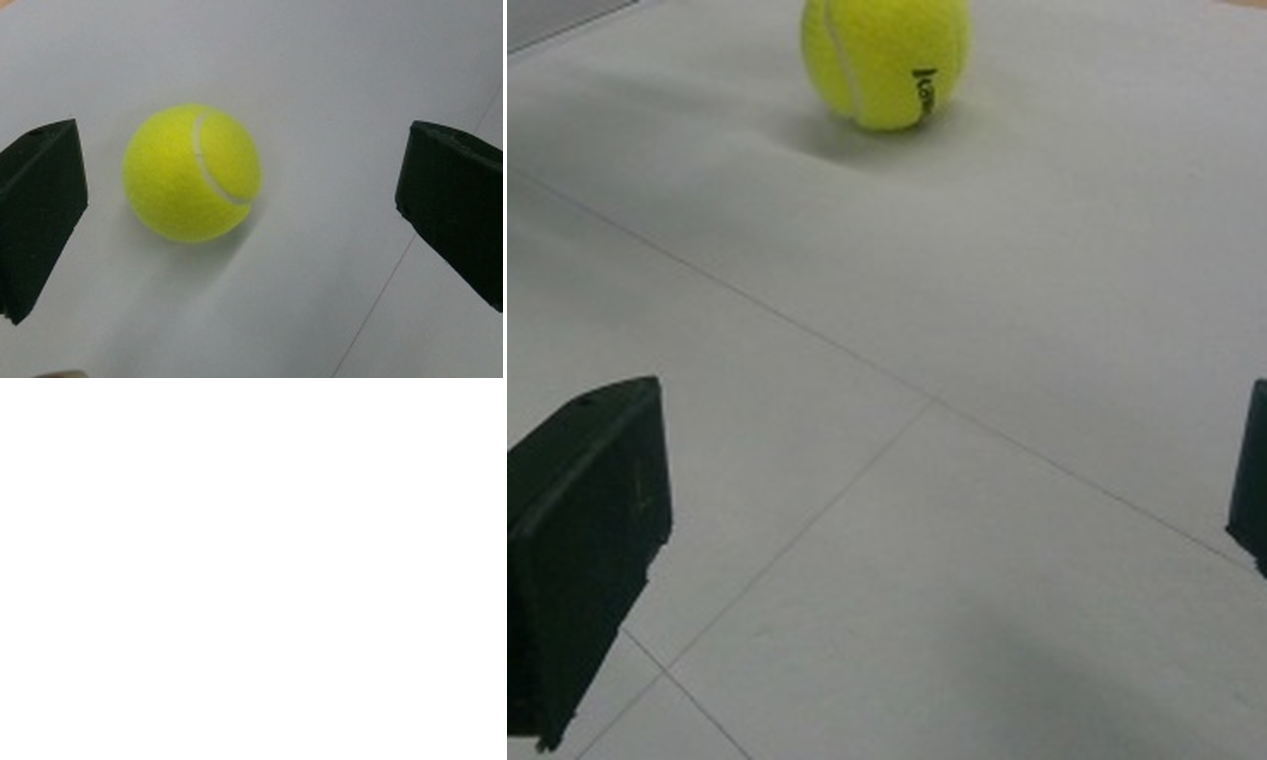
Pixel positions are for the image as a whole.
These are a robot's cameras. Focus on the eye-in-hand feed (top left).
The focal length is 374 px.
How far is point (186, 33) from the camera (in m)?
0.260
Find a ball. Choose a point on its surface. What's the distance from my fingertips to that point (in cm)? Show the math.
Where the fingertips would meet: pixel (234, 155), depth: about 10.8 cm
Ball: pixel (193, 172), depth: about 15.1 cm
Ahead = object depth - fingertip depth = 15.1 - 10.8 = 4.3 cm
Right of the fingertips: about -1.5 cm
Down from the fingertips: about 0.5 cm
Total distance = sqrt(ahead^2 + right^2 + down^2) = sqrt(4.3^2 + (-1.5)^2 + 0.5^2) = 4.6 cm
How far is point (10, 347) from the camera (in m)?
0.172
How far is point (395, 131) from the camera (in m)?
0.250
